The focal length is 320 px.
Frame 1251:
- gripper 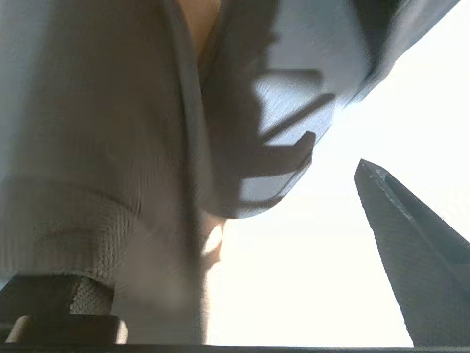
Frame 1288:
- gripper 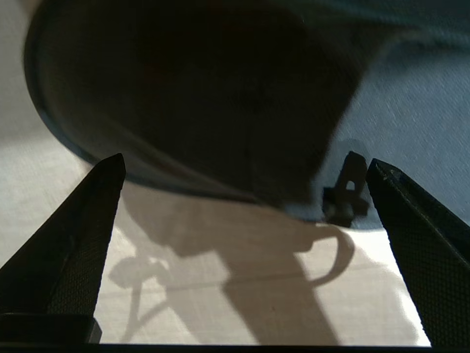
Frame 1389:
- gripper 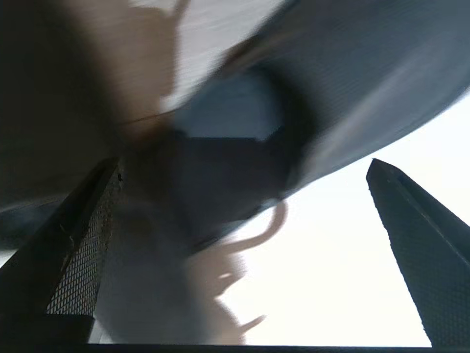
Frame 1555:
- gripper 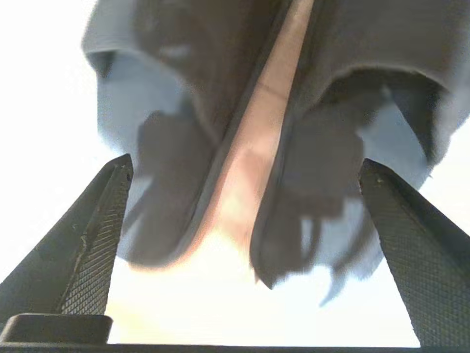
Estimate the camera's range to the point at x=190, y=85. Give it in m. 0.167 m.
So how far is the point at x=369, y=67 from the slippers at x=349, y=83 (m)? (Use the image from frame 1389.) 0.015 m.
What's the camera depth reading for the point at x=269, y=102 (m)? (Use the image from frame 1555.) 0.180 m.
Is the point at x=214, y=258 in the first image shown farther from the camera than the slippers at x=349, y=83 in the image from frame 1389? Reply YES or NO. YES.
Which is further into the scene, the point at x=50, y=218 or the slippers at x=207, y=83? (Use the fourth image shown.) The point at x=50, y=218.
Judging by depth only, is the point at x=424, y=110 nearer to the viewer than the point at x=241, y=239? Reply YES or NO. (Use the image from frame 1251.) YES.
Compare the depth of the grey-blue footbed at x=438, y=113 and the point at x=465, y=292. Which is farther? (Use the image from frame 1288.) The grey-blue footbed at x=438, y=113.
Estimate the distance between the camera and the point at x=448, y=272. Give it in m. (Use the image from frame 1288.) 0.081 m.
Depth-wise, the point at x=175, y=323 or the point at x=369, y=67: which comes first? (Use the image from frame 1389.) The point at x=369, y=67.
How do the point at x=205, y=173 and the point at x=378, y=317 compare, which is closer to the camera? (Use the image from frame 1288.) The point at x=205, y=173.
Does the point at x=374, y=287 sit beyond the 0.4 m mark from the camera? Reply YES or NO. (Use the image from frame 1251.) NO.
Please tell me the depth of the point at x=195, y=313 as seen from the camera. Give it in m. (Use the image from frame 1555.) 0.221 m.
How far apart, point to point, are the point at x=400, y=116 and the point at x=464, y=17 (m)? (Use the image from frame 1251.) 0.051 m.
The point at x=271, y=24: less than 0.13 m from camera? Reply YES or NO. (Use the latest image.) NO.
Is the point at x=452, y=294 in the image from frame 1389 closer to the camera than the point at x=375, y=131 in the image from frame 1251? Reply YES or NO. YES.
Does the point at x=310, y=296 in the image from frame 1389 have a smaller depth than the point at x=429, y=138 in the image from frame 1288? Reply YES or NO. NO.
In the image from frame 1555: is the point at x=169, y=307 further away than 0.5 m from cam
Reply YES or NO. NO.
